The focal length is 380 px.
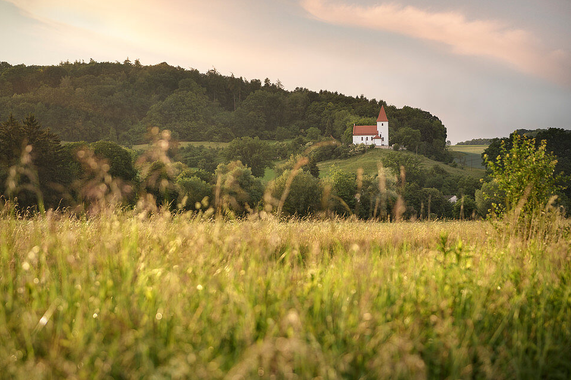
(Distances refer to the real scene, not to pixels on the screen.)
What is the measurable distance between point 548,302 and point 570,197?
3026 inches

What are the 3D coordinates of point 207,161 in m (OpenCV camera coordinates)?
(-15.92, -5.75, 77.25)

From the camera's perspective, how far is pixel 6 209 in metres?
7.35

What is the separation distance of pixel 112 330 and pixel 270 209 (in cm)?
393

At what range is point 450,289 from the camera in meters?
3.97

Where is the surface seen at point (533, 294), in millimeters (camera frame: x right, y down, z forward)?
(2669, 1132, 4133)

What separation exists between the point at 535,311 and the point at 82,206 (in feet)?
24.0

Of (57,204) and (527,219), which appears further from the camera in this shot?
(57,204)

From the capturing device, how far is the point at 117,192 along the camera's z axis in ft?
20.0

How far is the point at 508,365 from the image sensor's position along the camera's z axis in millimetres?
2880

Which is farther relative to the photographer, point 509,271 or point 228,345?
point 509,271

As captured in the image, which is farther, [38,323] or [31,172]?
[31,172]

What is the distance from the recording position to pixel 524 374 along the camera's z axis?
288cm

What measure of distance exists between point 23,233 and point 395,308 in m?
5.70

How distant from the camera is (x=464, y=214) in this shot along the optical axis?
50208 millimetres

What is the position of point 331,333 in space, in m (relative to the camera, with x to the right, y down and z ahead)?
(0.36, 1.12, 2.95)

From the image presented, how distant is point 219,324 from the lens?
9.33 ft

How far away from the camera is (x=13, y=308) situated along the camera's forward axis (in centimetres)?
305

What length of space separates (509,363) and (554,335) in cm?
88

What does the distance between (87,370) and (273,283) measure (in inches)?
70.2

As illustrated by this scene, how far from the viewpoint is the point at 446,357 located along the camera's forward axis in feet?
8.99

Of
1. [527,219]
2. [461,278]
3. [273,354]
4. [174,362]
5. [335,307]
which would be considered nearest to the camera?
[174,362]

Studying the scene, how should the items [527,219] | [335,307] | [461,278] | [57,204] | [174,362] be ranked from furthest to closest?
[57,204] → [527,219] → [461,278] → [335,307] → [174,362]
